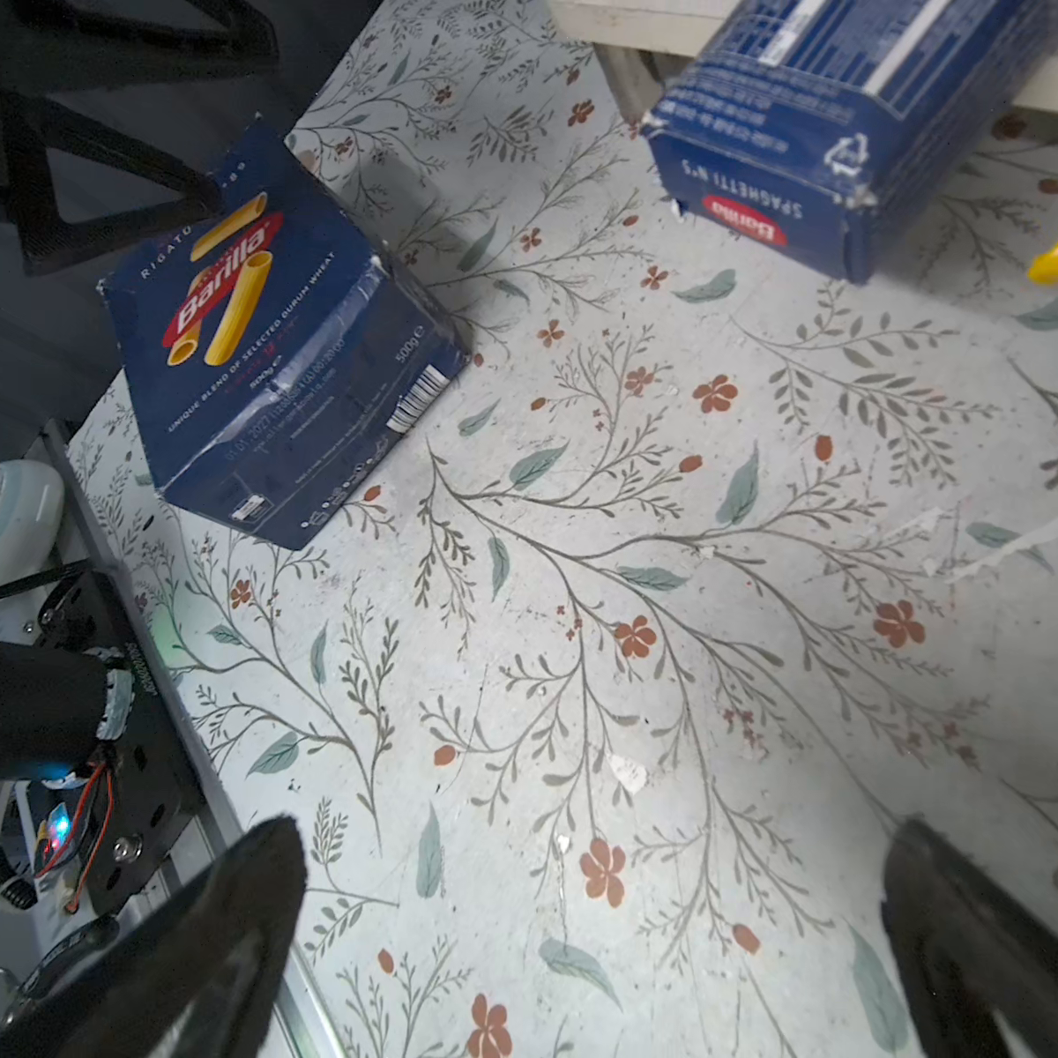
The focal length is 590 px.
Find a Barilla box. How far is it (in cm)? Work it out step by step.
Position in the image: (291, 350)
Opposite edges: (150, 469), (371, 240)
Apparent span = sqrt((371 - 150)^2 + (469 - 240)^2) = 318 px
Real span ≈ 13.6 cm
Depth = focal length * real span / apparent span = 590 * 13.6 / 318 = 25.2 cm
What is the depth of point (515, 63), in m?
0.38
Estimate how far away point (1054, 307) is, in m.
0.20
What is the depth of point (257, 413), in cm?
25.2
